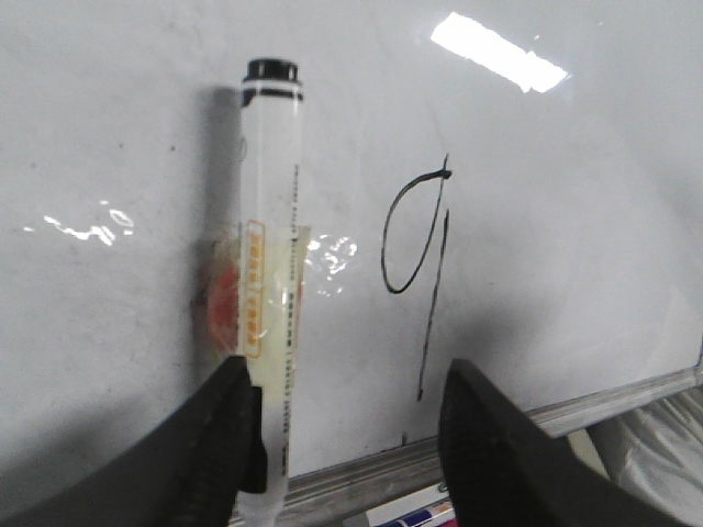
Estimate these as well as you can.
Q1. How far do I shift left or right to line up with the whiteboard seen at 569,293? Answer in cm. Tell me briefly.
A1. From here, 11.7 cm right.

Q2. Looking down the gripper's axis, how far ahead of the tips is the whiteboard seen at 569,293? Answer in cm. Tell me briefly.
A2. Around 15.9 cm forward.

